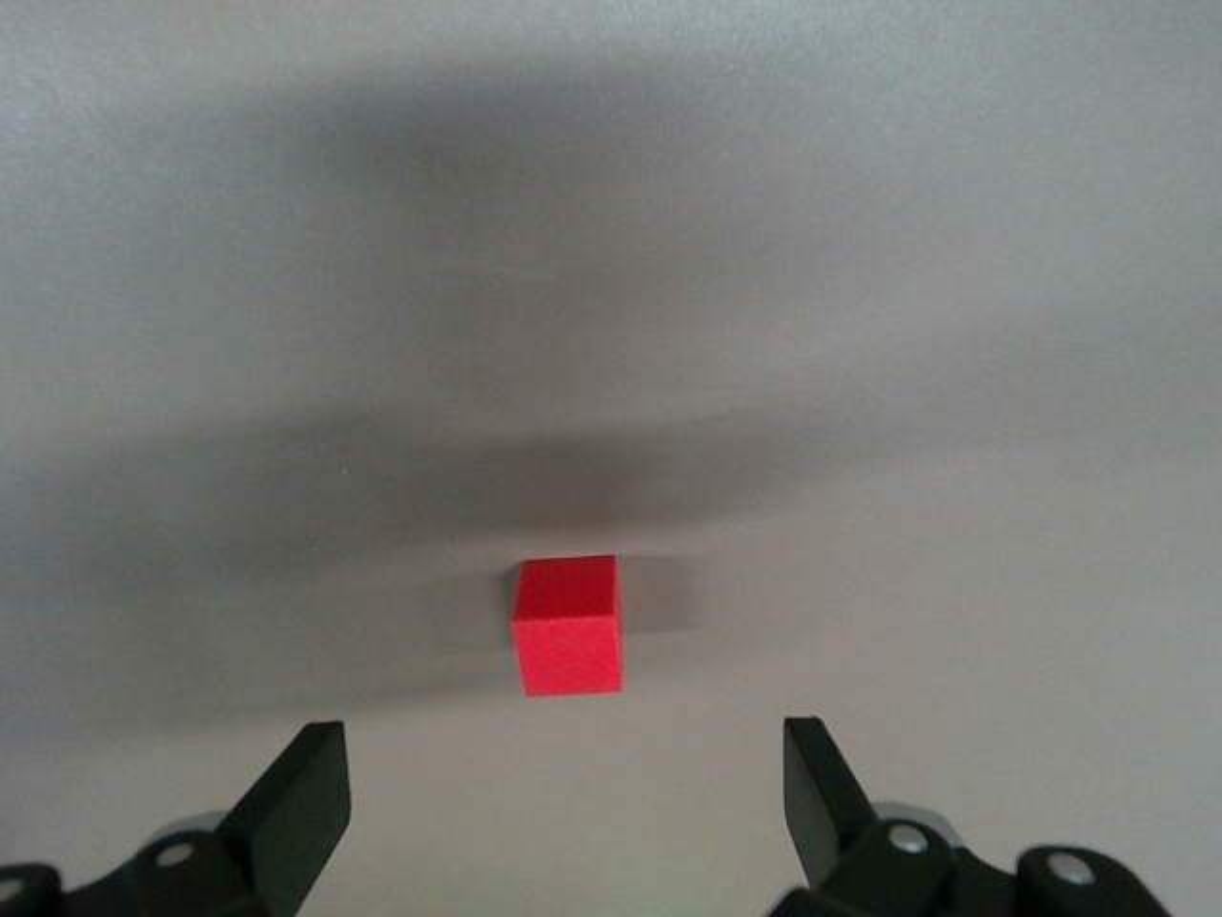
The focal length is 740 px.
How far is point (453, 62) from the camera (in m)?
0.20
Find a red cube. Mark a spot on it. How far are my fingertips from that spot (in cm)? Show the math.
Where the fingertips would meet: at (566, 730), depth: about 16.4 cm
Red cube: at (566, 616), depth: about 24.9 cm
Ahead = object depth - fingertip depth = 24.9 - 16.4 = 8.5 cm
Right of the fingertips: about -0.6 cm
Down from the fingertips: about -0.8 cm
Total distance = sqrt(ahead^2 + right^2 + down^2) = sqrt(8.5^2 + (-0.6)^2 + (-0.8)^2) = 8.6 cm
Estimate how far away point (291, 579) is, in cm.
28.0
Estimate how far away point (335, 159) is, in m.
0.21
